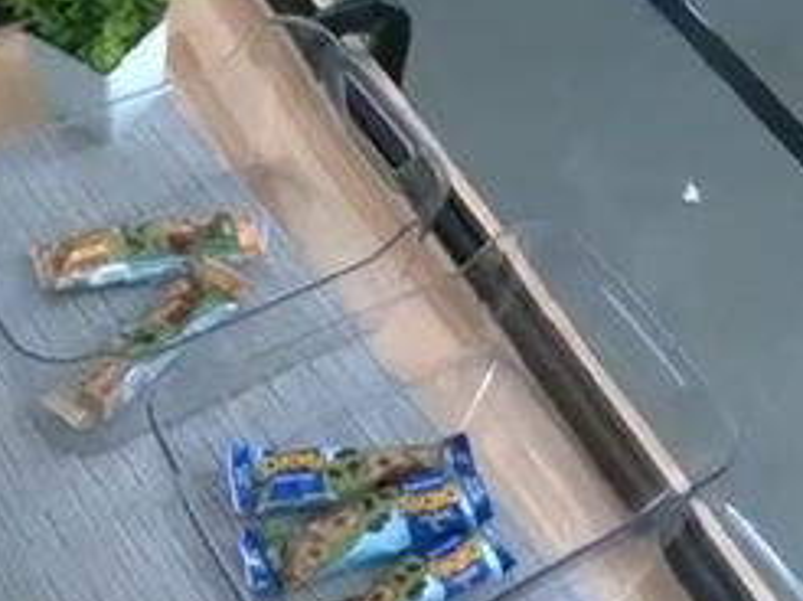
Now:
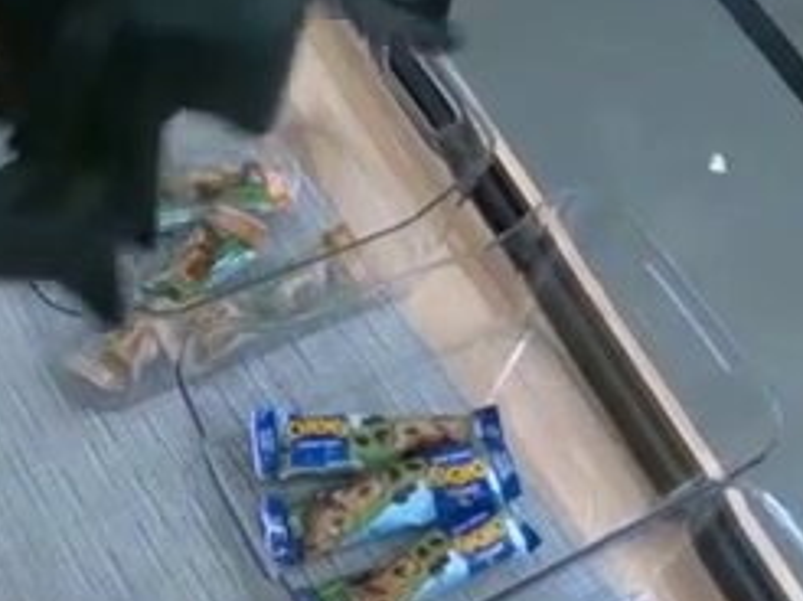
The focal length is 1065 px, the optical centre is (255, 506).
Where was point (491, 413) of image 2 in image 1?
[461, 440]
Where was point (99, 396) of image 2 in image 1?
[77, 439]
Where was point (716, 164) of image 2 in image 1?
[689, 194]
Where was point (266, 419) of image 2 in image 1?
[241, 456]
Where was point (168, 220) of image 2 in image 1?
[142, 270]
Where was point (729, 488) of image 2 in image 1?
[693, 500]
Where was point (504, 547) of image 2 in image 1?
[479, 569]
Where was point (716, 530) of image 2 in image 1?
[685, 542]
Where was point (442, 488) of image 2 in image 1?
[415, 515]
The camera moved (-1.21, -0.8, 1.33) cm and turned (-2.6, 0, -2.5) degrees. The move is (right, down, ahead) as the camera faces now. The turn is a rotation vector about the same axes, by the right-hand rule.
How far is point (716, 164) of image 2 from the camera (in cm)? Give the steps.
In image 1: (689, 194)
Lens distortion: small
Without the rotation = (689, 194) rotated by (2.6, 0, 2.5) degrees = (710, 160)
Shift in x = 710 − 716 = -6 px, too small to triangulate
Depth by eye ≈ 195.2 cm
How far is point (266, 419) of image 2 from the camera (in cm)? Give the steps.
In image 1: (241, 456)
Lens distortion: small
Without the rotation = (241, 456) rotated by (2.6, 0, 2.5) degrees = (244, 407)
Shift in x = 244 − 266 = -22 px
Pixels from centre = 244 − 255 = -11 px
Depth = (focal length × move right − pixels from centre × move ahead) ÷ shift = (1065 × (-1.21) − (-11) × 1.33) ÷ (-22) = (-1288.65 − (-14.63)) ÷ (-22) = -1274.02 ÷ (-22) = 57.9 cm
